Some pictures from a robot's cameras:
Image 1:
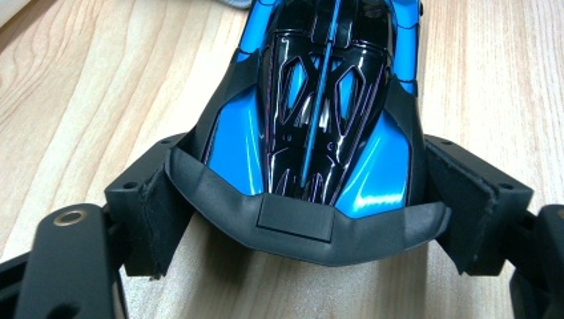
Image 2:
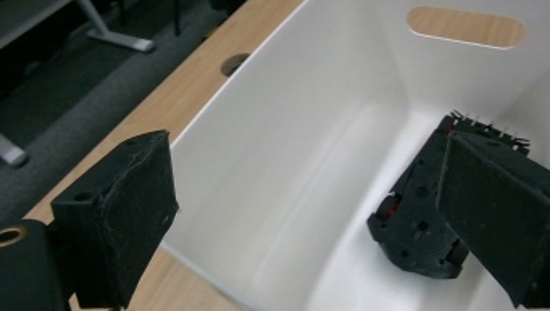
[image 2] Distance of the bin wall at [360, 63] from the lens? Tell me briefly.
Estimated at 32.0 centimeters.

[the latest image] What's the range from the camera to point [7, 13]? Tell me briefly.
It's roughly 157.8 centimeters from the lens.

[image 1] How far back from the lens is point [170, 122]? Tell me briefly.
Roughly 11.6 centimeters.

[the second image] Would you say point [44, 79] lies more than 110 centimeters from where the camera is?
Yes.

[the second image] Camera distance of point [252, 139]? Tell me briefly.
23.9 centimeters.

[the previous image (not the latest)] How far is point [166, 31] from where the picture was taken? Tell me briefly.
13.7 centimeters or so.

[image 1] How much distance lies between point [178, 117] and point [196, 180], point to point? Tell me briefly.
Looks like 5.7 centimeters.

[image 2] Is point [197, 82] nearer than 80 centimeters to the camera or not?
Yes.

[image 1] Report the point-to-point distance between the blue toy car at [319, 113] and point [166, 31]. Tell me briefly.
Close to 10.1 centimeters.

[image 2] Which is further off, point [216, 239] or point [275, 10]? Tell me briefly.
That would be point [275, 10].

